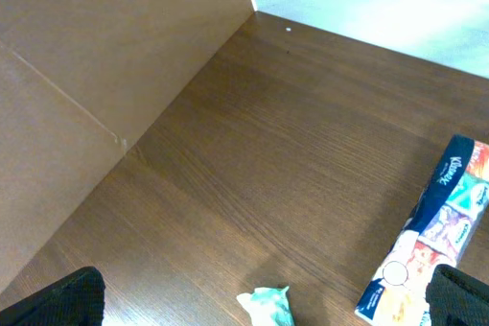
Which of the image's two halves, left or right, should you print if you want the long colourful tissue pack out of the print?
Left.

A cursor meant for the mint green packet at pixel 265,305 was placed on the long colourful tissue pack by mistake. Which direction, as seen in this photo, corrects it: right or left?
Left.

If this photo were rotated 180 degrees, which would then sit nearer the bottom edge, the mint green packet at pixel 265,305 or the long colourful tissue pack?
The long colourful tissue pack.

